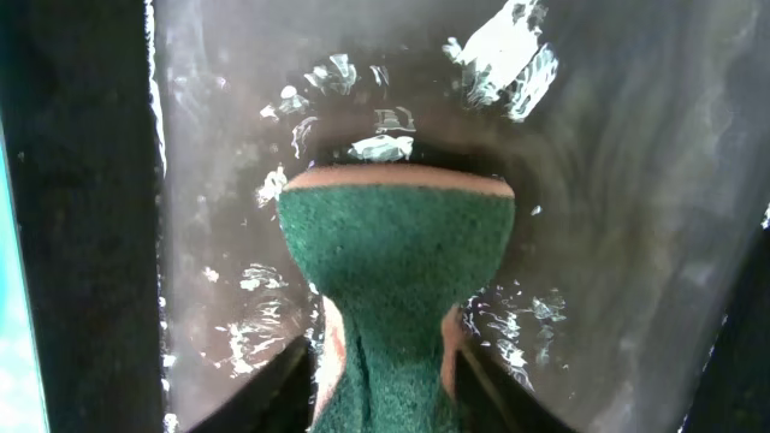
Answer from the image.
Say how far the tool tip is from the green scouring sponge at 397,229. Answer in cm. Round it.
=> 3 cm.
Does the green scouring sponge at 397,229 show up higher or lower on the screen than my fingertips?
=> Higher.
